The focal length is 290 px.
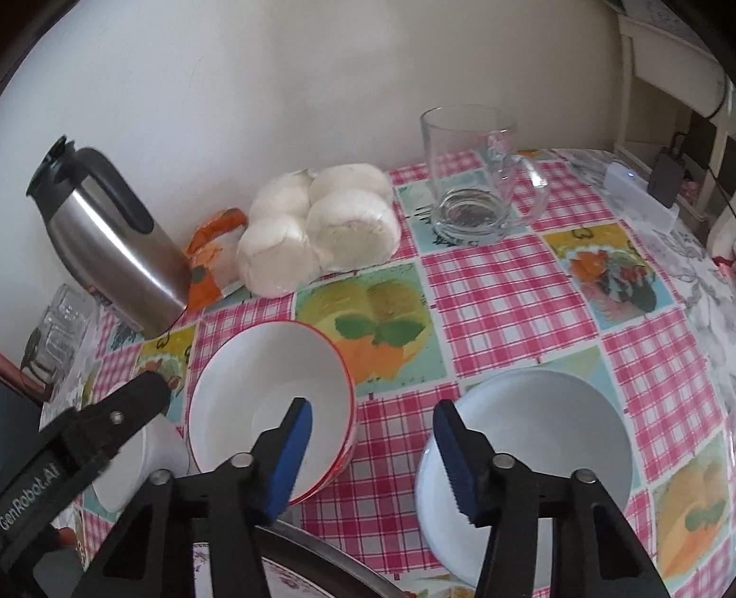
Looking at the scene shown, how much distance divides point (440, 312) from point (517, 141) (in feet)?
1.171

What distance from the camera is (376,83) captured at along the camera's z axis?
310 mm

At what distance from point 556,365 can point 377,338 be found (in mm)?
136

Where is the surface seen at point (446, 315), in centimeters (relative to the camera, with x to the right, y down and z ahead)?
(6.0, 1.2, 21.8)

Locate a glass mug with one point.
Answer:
[474, 183]

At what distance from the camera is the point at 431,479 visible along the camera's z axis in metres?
0.112

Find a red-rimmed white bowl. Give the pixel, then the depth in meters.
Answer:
(270, 397), 0.199 meters

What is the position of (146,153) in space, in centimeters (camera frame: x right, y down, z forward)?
(-32.8, -22.8, 30.3)

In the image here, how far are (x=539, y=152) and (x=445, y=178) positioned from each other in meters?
0.247

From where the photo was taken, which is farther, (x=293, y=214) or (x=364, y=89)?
(x=364, y=89)

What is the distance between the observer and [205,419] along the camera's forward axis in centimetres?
15.6

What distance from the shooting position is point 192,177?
14.11 inches

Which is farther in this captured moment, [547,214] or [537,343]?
[547,214]

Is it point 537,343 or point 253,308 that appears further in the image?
point 253,308

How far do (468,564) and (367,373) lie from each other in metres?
0.146

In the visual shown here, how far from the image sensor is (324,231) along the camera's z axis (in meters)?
0.226

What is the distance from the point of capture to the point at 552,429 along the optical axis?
0.124 meters

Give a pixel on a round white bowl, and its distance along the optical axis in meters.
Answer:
(545, 444), 0.123 meters

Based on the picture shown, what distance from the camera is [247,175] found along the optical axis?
38.1 centimetres

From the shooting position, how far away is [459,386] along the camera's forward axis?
18.4 centimetres
